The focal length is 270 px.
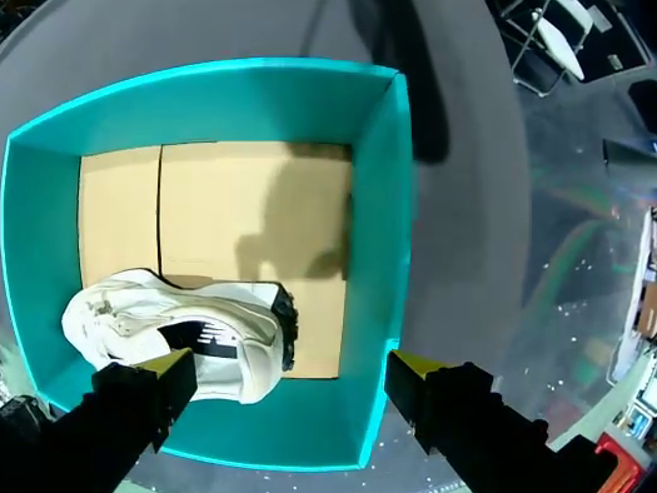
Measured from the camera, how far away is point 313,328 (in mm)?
287

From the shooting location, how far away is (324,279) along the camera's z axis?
0.932 feet

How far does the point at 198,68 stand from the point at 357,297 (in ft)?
0.72

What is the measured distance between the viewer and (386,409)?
1.036 ft

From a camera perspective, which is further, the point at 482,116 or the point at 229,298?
the point at 482,116

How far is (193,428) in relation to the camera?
0.18m

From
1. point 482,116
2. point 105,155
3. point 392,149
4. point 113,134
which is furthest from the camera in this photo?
point 482,116

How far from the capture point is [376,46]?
26.8 centimetres

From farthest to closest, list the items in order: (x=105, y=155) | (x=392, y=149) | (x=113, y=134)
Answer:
(x=105, y=155)
(x=113, y=134)
(x=392, y=149)

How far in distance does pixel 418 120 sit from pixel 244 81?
0.720 ft

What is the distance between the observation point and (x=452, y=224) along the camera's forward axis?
0.30m

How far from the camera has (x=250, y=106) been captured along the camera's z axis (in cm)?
18.3

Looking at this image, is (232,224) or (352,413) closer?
(352,413)

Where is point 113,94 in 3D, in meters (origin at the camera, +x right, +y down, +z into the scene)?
(-0.148, -0.113, 0.117)

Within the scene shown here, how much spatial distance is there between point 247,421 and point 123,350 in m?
0.13

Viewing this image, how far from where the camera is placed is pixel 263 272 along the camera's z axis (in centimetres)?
27.6

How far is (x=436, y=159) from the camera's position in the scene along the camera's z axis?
0.952 feet

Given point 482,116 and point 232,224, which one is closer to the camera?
point 232,224

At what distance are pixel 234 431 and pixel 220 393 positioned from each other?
45 mm

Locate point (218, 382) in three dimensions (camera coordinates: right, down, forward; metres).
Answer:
(-0.097, 0.123, 0.201)

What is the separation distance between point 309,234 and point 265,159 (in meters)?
0.09

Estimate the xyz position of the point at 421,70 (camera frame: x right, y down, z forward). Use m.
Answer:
(0.127, -0.231, 0.278)

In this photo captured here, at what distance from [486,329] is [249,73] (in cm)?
40.6
